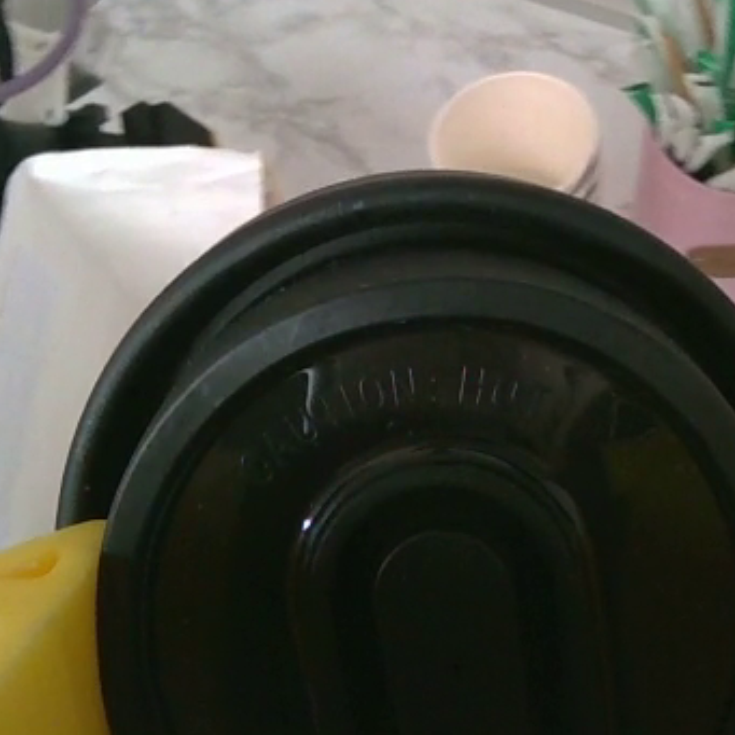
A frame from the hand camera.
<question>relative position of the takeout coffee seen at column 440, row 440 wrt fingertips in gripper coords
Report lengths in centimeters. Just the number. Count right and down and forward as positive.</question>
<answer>(+0.0, -2.2, -0.5)</answer>
